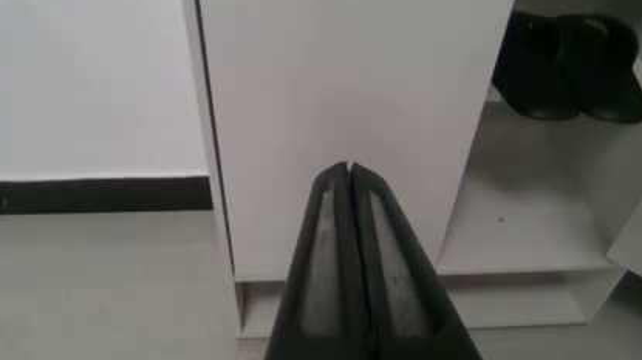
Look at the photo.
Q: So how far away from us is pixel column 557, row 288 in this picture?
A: about 0.72 metres
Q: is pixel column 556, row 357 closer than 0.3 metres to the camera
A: no
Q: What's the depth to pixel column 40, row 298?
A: about 0.69 metres
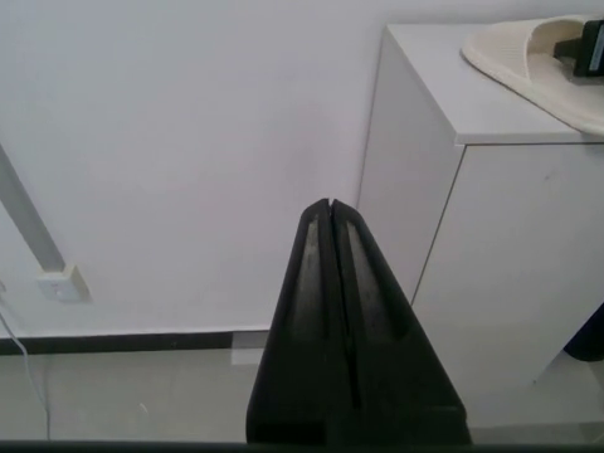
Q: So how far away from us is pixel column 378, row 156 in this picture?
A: about 0.54 metres
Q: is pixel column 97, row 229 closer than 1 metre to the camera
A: yes
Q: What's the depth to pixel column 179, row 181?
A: about 0.63 metres
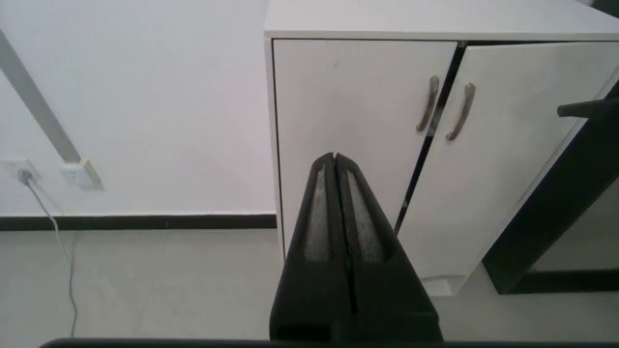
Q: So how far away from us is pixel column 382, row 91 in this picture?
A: about 0.43 metres
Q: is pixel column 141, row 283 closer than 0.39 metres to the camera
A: no
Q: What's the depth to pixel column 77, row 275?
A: about 0.92 metres
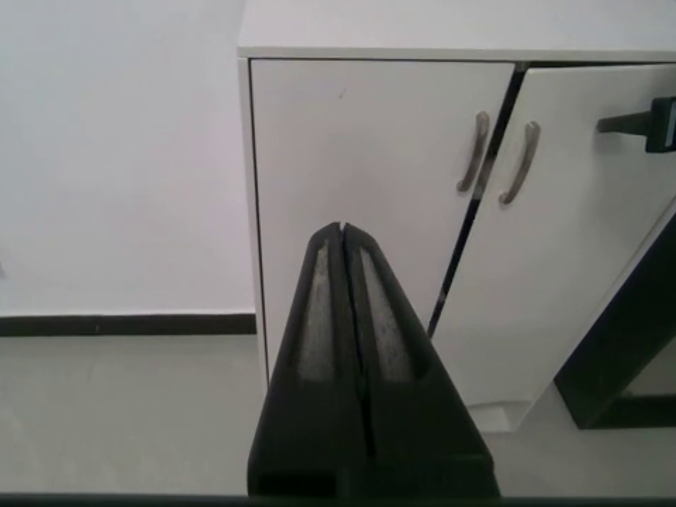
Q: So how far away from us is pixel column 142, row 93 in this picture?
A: about 0.65 metres
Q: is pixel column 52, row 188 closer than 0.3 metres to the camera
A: no
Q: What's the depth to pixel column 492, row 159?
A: about 0.48 metres
